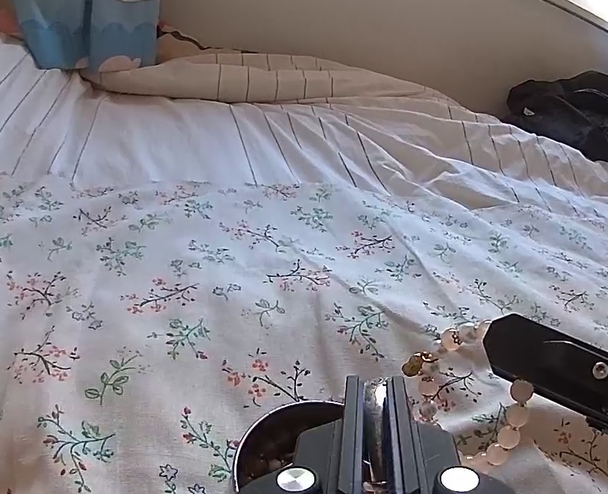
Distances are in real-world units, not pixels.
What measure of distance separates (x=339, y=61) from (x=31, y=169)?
0.761m

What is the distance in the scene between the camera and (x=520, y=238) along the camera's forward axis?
554 millimetres

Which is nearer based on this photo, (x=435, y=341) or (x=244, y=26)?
(x=435, y=341)

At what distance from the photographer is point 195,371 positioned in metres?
0.275

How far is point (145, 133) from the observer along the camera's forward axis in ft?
2.112

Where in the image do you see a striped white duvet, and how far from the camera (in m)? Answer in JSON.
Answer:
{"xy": [239, 130], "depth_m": 0.695}

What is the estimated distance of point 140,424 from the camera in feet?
0.744

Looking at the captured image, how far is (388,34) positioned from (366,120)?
0.381 metres

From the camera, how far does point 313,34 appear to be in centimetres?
98.4

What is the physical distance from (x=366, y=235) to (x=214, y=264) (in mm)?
171

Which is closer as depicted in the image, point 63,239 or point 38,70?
point 63,239

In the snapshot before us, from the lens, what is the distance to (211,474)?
21.6cm

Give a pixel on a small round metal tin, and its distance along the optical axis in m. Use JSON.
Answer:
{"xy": [272, 449], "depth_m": 0.216}

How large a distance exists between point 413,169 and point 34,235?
21.14 inches

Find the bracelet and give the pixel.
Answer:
[507,434]

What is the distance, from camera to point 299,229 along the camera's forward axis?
1.552ft

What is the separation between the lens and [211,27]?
0.938 metres

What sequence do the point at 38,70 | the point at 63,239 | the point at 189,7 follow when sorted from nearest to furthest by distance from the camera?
the point at 63,239, the point at 38,70, the point at 189,7

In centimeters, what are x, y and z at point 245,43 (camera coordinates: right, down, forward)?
(-14.5, -46.7, 96.7)

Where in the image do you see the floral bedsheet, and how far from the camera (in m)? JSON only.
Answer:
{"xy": [77, 284], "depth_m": 0.328}

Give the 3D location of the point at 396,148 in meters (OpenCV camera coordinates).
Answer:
(0.148, -0.161, 0.713)
